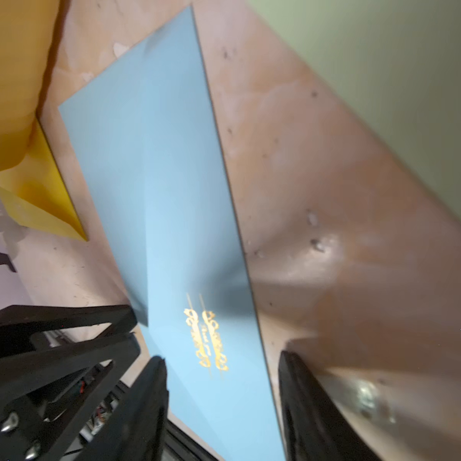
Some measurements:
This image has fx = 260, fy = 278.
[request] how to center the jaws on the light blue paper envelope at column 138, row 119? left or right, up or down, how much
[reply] 3.5cm left, 7.6cm up
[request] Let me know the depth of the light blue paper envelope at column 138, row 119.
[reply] about 10.3cm
